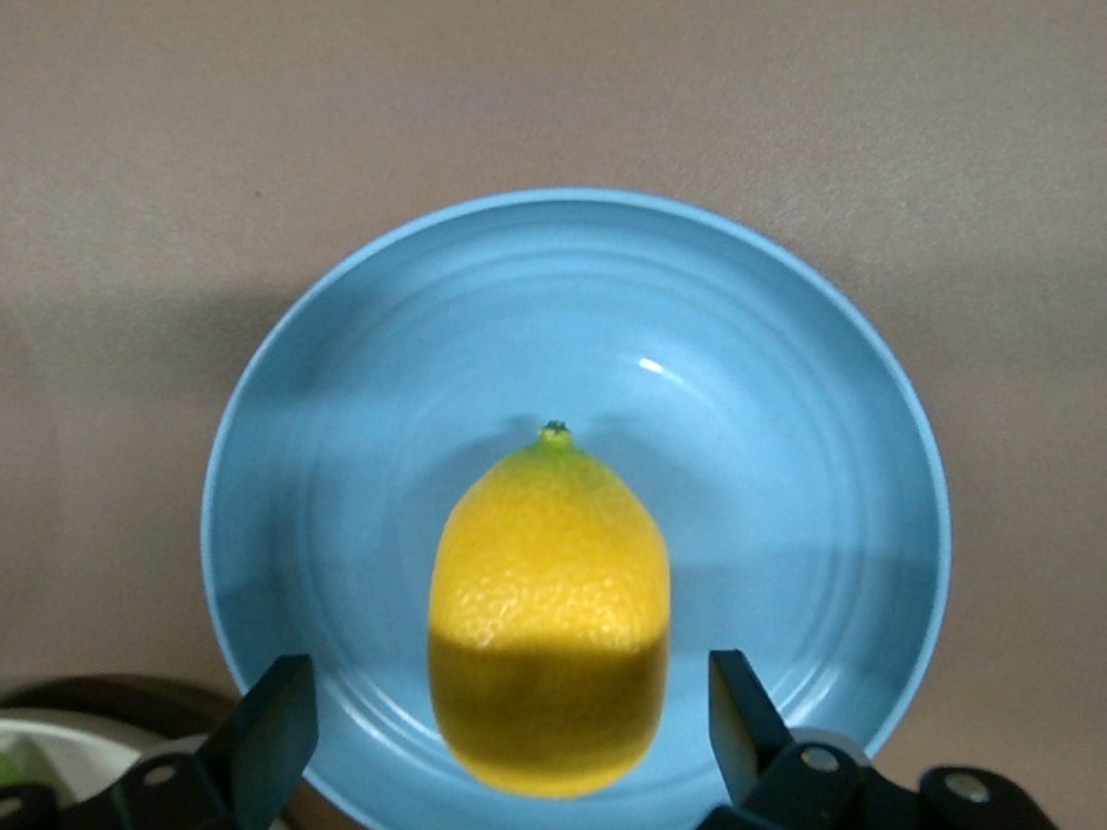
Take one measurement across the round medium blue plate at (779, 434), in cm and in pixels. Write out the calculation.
Physical size ≈ 19.5 cm
Opposite edges: (203, 509), (948, 509)
Apparent size = 948 − 203 = 745 px
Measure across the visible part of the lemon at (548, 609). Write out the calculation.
Physical size ≈ 5.6 cm
Opposite edges: (429, 606), (669, 614)
Apparent size = √((669 − 429)² + (614 − 606)²) = 240 px
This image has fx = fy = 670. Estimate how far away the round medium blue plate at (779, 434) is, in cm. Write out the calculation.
Depth = focal length × physical size ÷ apparent size = 670 × 19.5 ÷ 745 = 17.5 cm
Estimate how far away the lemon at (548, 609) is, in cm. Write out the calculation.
Depth = focal length × physical size ÷ apparent size = 670 × 5.6 ÷ 240 = 15.6 cm
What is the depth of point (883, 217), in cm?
18.2
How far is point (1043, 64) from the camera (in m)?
0.173
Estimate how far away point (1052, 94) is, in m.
0.174
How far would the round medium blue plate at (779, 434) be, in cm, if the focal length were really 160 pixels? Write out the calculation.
Depth = focal length × physical size ÷ apparent size = 160 × 19.5 ÷ 745 = 4.2 cm
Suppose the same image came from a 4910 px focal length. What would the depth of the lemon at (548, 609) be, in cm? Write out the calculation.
Depth = focal length × physical size ÷ apparent size = 4910 × 5.6 ÷ 240 = 114.6 cm
